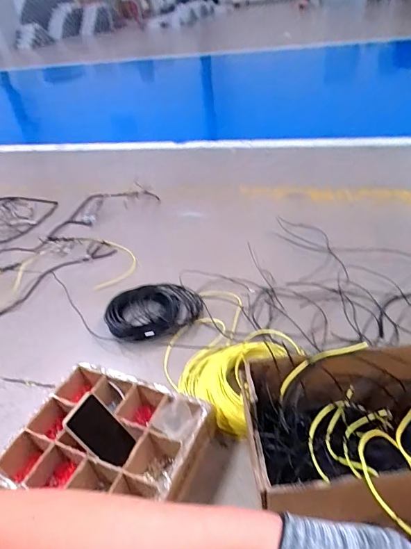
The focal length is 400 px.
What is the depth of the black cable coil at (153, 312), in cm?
111.4
